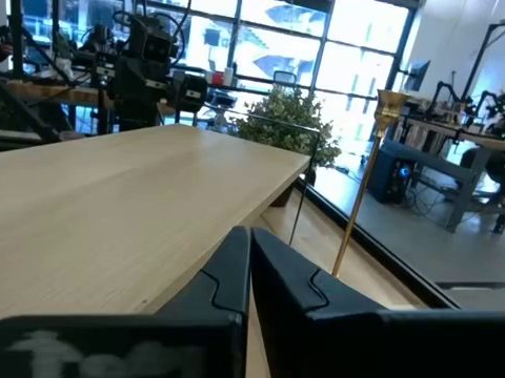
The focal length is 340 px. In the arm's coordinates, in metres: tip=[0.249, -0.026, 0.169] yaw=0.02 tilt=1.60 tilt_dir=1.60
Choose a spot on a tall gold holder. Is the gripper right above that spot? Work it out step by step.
Tall gold holder: pixel (391, 100)
Spot straight below the gripper: (237, 355)
Gap right in the image ≈ 0.147 m
Gap up in the image ≈ 0.246 m
Image right, in the arm's axes = (cos(yaw), sin(yaw)) = (cos(0.02), sin(0.02)) = (1.000, 0.020)
Image up, in the arm's axes = (-sin(yaw), cos(yaw)) = (-0.020, 1.000)
Move = gap right × image right + gap up × image up = 0.147 × (1.000, 0.020) + 0.246 × (-0.020, 1.000) = (0.142, 0.249) m
Goal = tip + move = (0.249, -0.026) + (0.142, 0.249) = (0.391, 0.223) m
Distance to move = √(0.142² + 0.249²) = 0.287 m
Lined up (within 0.02 m)? 0.287 ≥ 0.02, so no
